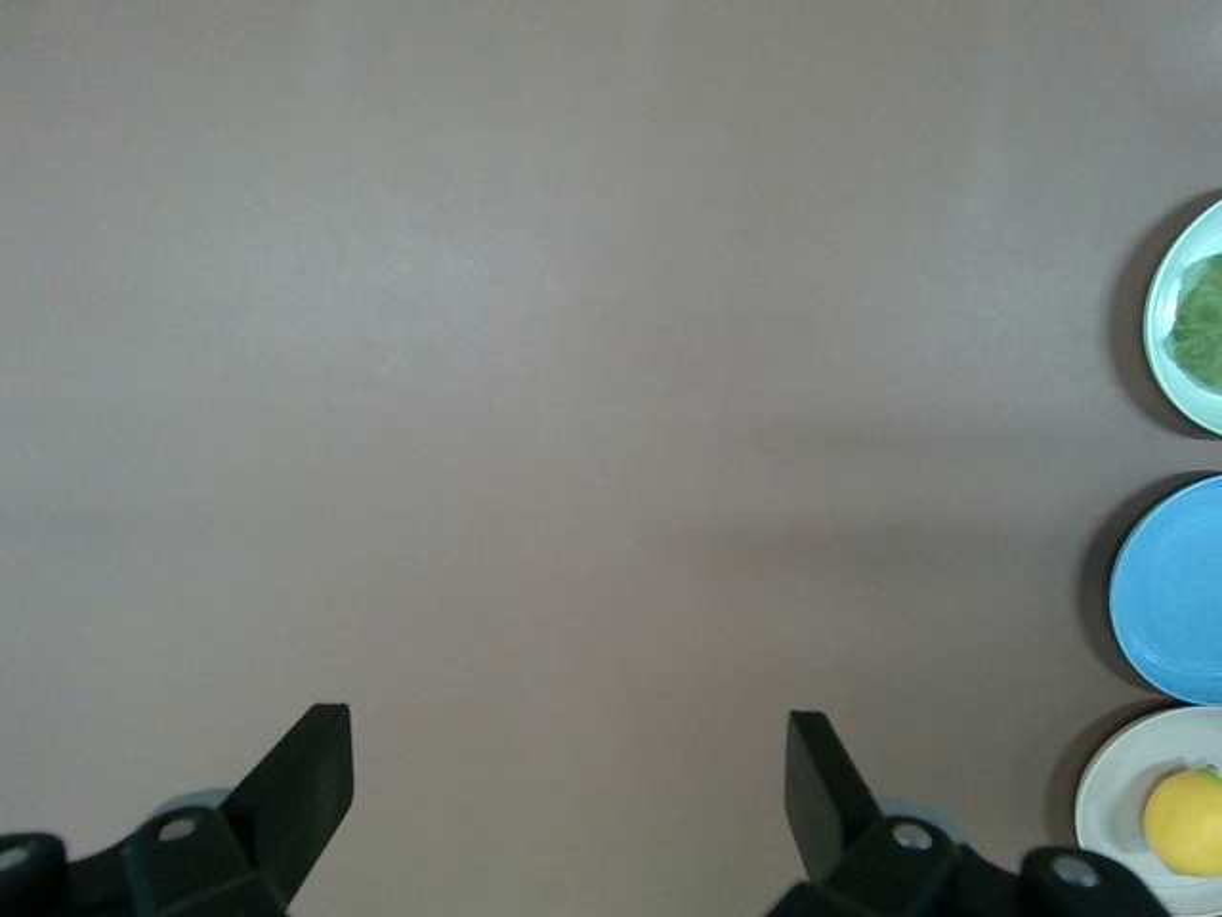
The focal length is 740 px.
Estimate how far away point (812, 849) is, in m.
0.129
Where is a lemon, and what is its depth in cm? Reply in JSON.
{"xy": [1186, 816], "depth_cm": 61.2}
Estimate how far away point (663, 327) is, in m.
0.599
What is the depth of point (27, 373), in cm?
62.0
